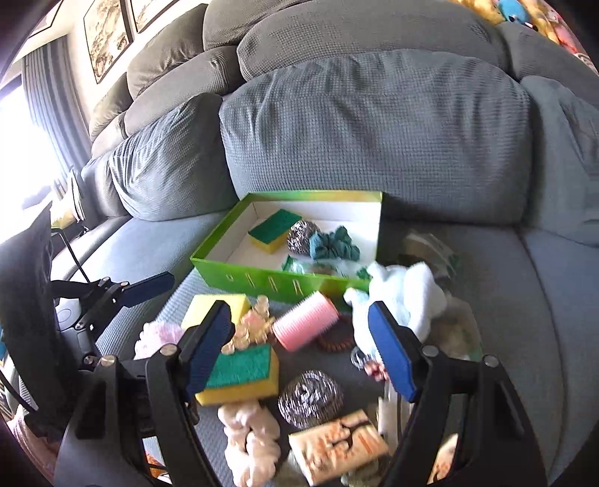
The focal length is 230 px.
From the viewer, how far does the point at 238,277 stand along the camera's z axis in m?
0.316

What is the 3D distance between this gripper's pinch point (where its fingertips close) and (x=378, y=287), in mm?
117

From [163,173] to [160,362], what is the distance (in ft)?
2.047

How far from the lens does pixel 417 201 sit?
0.358 m

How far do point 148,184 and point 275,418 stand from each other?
70.2cm

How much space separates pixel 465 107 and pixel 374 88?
16.4 centimetres

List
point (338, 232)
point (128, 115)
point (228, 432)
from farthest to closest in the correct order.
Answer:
point (128, 115) > point (338, 232) > point (228, 432)

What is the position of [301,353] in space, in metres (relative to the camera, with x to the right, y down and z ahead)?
(0.001, 0.130, 0.252)

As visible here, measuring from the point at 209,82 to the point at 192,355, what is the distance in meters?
0.739

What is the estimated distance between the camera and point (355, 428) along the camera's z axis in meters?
0.150

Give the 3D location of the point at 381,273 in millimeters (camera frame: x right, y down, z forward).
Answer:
(79, 29, 215)

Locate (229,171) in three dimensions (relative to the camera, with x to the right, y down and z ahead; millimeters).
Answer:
(-179, -182, 535)

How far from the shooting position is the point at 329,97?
34.5 cm

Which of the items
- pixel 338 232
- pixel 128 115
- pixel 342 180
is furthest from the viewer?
pixel 128 115

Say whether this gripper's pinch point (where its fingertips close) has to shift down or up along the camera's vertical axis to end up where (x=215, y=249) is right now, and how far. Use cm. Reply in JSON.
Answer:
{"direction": "up", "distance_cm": 2.7}

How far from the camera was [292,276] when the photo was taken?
27.2 cm

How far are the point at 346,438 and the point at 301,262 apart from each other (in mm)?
228

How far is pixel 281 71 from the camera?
391 millimetres

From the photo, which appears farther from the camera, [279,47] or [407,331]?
[279,47]

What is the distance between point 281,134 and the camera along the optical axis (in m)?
0.391

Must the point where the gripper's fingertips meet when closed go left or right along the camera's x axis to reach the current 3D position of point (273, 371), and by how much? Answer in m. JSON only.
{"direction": "left", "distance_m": 0.029}

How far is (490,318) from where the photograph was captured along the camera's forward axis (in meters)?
0.220

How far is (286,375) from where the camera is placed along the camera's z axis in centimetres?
23.2

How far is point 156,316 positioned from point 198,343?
0.394 m

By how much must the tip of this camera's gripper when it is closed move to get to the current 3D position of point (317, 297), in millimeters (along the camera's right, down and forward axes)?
(18, 23, 125)

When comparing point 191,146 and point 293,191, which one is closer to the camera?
point 293,191

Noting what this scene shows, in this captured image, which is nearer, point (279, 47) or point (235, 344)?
point (235, 344)
